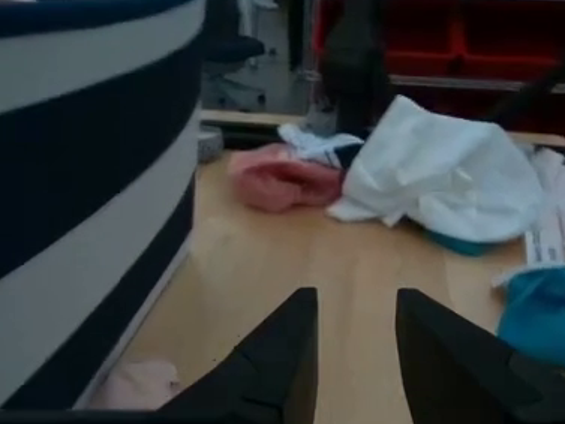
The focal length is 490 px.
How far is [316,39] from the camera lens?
6.936ft

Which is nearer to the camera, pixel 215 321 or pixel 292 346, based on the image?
pixel 292 346

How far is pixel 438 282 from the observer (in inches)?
17.89

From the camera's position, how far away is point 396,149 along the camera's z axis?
1.735 ft

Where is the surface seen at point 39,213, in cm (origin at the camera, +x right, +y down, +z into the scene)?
(-10.4, 0.1, 21.5)

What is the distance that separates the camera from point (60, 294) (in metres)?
0.249

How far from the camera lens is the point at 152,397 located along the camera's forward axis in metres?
0.333

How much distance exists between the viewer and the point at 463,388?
0.224 ft

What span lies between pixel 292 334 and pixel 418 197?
463 millimetres

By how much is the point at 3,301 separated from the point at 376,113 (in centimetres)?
57.1

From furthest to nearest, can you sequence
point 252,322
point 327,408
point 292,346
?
point 252,322, point 327,408, point 292,346

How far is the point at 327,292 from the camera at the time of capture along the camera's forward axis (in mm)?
442

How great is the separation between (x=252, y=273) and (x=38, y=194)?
279 millimetres

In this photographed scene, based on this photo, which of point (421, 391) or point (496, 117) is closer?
point (421, 391)

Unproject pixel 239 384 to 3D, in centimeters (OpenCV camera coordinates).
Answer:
(-0.6, 2.3, 6.4)

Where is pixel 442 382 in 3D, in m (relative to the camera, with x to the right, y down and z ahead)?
(0.026, 0.028, 0.076)

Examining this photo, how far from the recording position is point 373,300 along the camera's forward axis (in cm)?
43.0

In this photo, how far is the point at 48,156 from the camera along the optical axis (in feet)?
0.680

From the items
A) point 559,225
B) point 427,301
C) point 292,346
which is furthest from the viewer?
point 559,225

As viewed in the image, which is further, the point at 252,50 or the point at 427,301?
the point at 252,50

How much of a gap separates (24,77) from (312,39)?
2117 millimetres

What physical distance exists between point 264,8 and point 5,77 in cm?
409.5

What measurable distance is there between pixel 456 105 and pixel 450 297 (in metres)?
1.763
